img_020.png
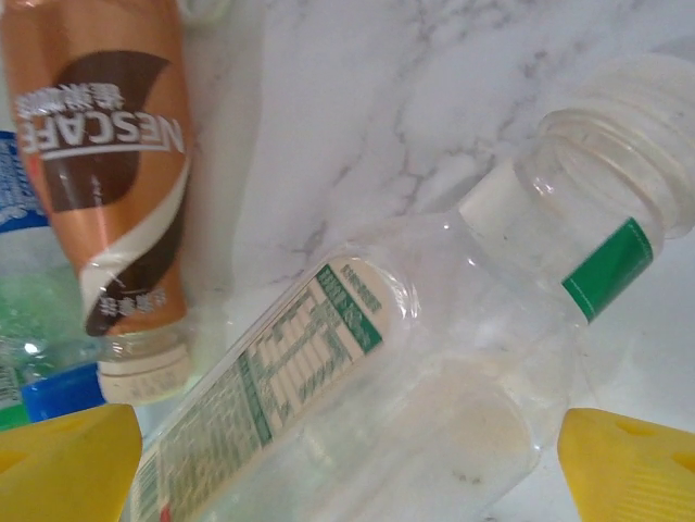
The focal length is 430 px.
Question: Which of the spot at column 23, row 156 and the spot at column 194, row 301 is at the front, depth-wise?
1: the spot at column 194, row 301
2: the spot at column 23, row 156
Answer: 2

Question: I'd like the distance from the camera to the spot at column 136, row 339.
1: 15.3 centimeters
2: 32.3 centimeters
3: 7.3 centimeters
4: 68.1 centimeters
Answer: 1

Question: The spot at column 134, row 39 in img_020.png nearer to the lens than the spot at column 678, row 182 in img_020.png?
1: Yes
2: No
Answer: 2

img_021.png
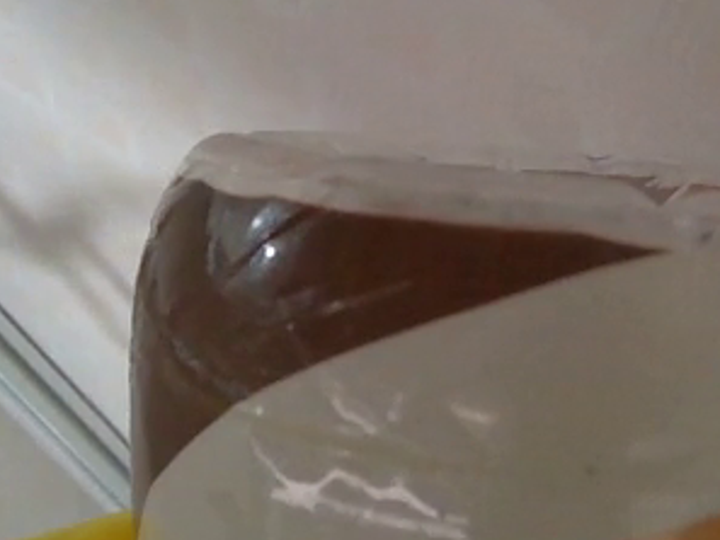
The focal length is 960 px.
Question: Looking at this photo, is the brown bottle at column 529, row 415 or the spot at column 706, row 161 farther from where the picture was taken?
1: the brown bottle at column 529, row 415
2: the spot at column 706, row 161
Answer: 2

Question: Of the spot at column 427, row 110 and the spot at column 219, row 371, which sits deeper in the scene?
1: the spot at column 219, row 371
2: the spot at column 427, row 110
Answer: 2

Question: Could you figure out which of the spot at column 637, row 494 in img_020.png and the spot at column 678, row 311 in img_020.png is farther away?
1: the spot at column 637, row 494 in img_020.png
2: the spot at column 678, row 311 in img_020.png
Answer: 2

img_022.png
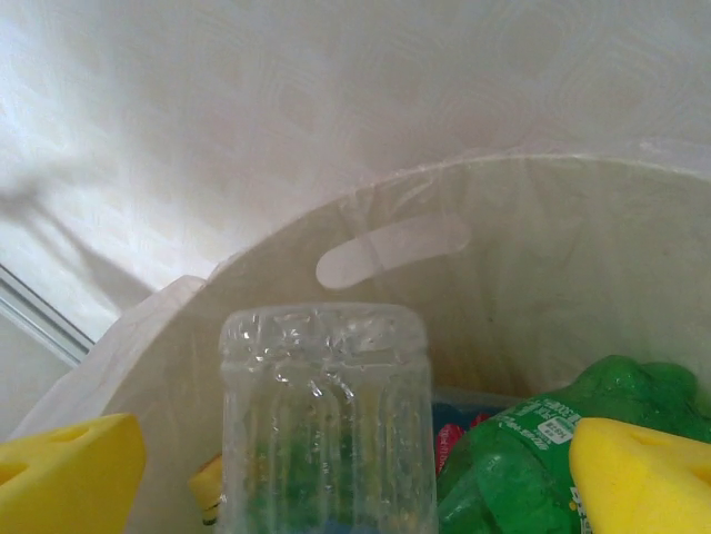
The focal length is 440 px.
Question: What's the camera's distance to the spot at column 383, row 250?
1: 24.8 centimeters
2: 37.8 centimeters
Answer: 1

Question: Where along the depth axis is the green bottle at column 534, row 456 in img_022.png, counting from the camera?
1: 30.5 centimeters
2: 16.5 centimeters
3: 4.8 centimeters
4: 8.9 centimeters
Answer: 2

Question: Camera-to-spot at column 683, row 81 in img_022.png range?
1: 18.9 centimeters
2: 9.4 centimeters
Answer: 1

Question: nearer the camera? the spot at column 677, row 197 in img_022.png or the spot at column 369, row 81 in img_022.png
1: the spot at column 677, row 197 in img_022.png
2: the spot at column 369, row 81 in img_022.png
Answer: 1

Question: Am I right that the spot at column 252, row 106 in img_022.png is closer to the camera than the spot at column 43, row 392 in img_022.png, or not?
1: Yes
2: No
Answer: 1

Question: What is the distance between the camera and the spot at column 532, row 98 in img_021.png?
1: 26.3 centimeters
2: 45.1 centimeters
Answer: 1

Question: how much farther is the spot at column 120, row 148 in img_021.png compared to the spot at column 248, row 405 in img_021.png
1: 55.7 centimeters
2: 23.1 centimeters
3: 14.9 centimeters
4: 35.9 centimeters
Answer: 4

